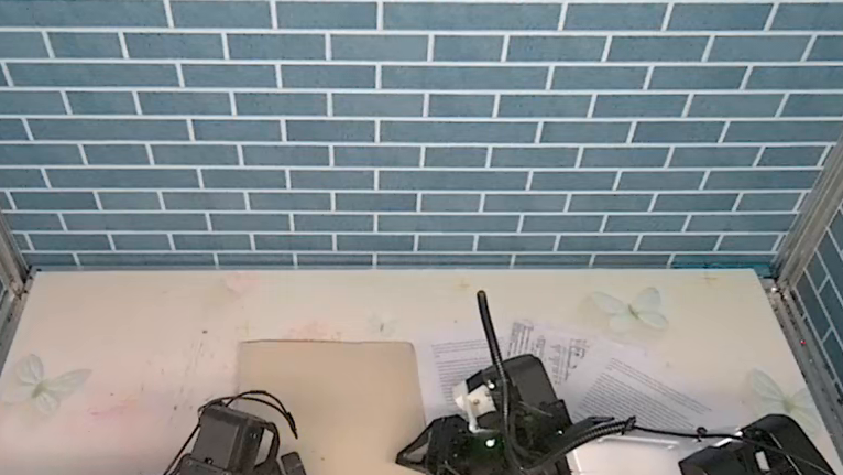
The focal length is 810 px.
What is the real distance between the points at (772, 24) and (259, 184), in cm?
69.0
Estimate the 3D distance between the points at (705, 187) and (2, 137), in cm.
98.5
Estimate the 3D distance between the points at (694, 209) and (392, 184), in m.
0.452
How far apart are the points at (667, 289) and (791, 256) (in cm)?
19.5
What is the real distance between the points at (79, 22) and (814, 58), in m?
0.905
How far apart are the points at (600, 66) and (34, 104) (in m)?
0.728
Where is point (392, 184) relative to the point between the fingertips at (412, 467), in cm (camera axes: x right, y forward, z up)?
-2.0, 17.4, 37.9
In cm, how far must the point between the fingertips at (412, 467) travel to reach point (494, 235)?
42.6
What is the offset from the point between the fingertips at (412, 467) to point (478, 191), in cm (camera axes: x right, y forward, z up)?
10.5, 18.4, 37.2
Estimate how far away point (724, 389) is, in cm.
111.0
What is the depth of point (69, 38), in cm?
98.9
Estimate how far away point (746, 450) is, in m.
0.600
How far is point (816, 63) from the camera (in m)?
1.016
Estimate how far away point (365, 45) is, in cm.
98.9
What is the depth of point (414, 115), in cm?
106.8
